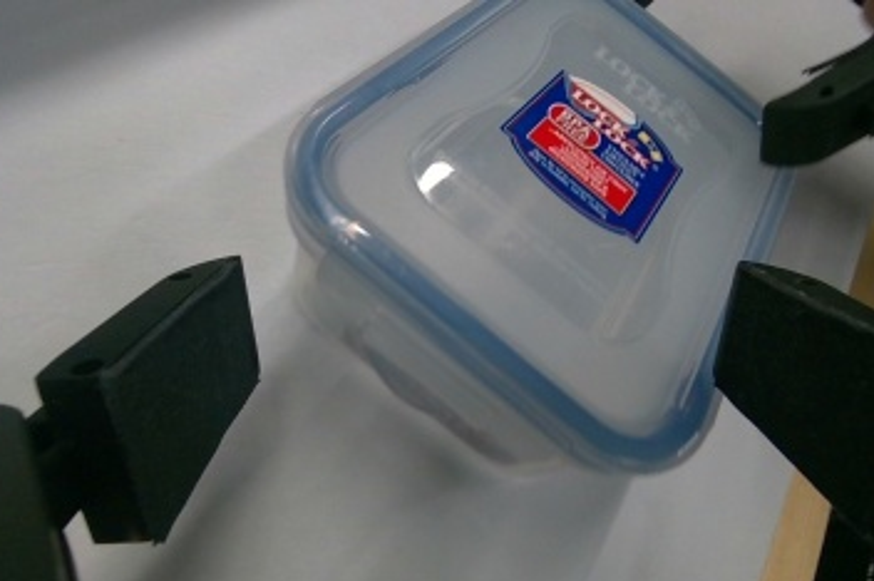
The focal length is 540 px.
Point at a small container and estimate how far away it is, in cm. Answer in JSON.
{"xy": [535, 192], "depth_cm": 10.8}
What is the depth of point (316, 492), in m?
0.117
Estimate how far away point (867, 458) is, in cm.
6.6
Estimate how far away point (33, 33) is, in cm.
14.2
